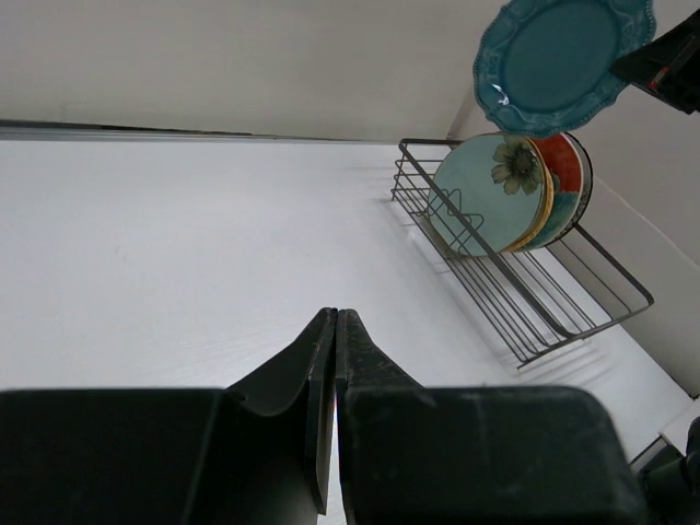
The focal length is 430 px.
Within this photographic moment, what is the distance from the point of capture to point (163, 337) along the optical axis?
44.2 cm

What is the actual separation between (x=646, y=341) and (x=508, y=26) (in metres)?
0.600

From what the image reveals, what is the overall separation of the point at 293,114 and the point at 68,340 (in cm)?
55.2

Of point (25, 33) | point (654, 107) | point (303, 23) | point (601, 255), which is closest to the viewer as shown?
point (25, 33)

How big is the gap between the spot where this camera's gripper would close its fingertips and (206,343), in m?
0.346

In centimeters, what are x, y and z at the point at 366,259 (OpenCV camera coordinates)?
(2.1, -1.3, 64.0)

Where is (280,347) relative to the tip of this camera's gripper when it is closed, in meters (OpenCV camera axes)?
(-0.076, 0.073, 0.334)

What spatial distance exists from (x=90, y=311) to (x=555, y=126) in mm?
554

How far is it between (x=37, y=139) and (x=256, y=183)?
294mm

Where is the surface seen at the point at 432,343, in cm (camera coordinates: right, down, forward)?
(10.6, 10.0, 56.9)

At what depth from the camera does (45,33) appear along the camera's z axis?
52.8 centimetres

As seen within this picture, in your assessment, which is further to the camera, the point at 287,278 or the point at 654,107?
the point at 654,107

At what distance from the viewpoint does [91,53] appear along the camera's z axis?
56.6 centimetres

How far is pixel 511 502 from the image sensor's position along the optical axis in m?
0.029

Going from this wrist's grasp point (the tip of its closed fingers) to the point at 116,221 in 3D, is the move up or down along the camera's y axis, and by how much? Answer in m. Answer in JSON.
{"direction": "up", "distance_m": 0.074}

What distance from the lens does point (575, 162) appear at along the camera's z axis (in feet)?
2.092

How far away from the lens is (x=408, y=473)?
0.099 feet

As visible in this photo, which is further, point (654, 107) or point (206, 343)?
point (654, 107)

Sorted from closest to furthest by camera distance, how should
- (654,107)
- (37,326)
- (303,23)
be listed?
(37,326) → (303,23) → (654,107)

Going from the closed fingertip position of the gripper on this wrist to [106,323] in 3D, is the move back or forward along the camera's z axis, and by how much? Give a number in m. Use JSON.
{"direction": "forward", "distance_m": 0.281}

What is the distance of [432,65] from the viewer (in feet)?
2.857

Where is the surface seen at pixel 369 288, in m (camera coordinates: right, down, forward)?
(0.022, 0.027, 0.599)

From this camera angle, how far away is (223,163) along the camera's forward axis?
674 millimetres

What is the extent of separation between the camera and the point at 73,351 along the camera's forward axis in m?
0.400

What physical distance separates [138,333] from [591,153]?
83.5cm

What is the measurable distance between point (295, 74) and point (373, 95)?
0.183m

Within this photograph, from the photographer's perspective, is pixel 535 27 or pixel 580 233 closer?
pixel 535 27
